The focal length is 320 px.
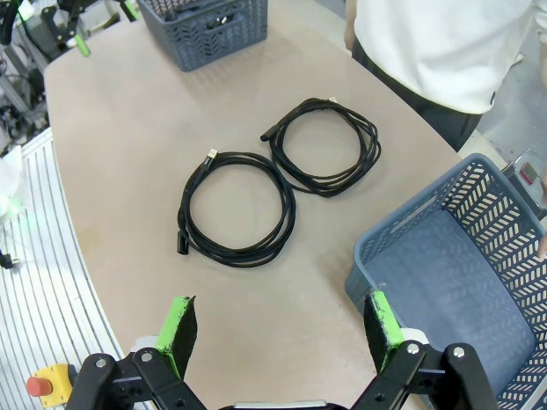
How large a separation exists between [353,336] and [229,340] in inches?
6.12

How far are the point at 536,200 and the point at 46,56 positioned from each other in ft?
8.782

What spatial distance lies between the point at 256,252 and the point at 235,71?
366mm

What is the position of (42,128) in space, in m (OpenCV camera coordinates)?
(-1.518, -0.512, 1.665)

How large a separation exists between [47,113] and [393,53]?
2.122m

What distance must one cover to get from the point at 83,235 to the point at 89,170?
0.123 metres

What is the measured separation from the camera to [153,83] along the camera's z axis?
1.896 feet

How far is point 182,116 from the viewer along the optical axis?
1.740ft

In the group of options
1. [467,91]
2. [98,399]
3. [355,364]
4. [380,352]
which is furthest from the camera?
[467,91]

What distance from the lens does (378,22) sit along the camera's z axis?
0.485 m

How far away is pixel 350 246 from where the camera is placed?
417 millimetres

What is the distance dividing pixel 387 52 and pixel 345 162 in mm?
237

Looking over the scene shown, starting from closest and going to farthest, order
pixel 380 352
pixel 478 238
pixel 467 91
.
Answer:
pixel 380 352, pixel 478 238, pixel 467 91

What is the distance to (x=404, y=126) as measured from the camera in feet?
1.663

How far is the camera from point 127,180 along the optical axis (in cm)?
47.7

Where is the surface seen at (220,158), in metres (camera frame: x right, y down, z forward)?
(-0.080, -0.070, 0.472)

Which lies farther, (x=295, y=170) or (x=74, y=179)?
(x=74, y=179)

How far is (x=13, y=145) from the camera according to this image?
5.295 ft

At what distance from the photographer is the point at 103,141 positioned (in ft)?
1.697

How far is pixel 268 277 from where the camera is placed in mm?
403

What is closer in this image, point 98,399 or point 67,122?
point 98,399

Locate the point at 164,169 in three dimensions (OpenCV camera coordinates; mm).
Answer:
(-172, -57, 482)

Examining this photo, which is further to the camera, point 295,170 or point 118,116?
point 118,116
